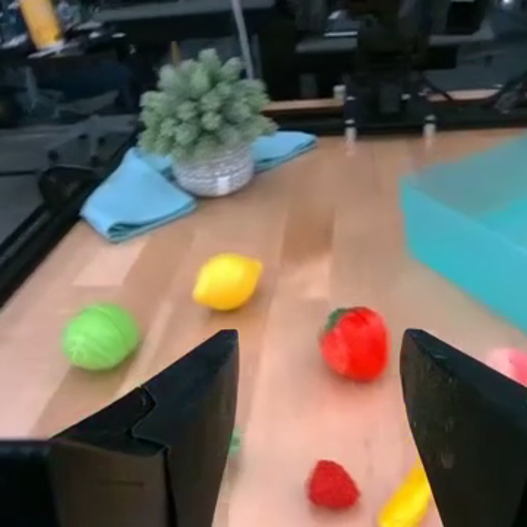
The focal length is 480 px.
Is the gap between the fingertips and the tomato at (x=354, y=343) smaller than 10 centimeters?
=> No.
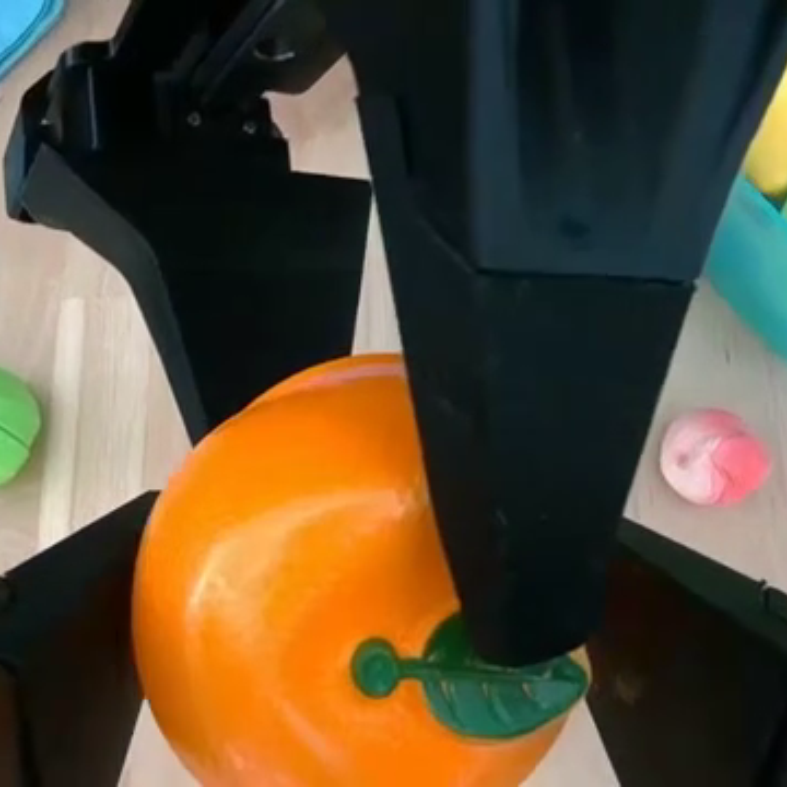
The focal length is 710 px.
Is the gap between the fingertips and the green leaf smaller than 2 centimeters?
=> No.
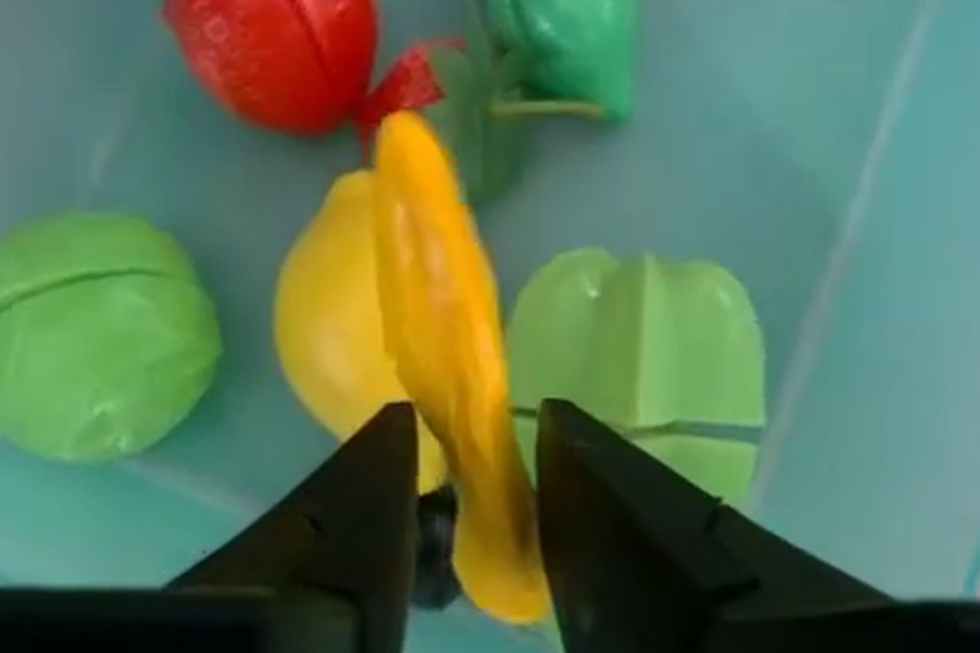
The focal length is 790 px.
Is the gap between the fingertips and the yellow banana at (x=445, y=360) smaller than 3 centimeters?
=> Yes.
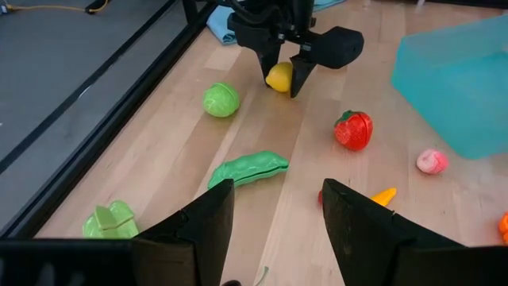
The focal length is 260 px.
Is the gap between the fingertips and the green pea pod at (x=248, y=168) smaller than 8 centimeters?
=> No.
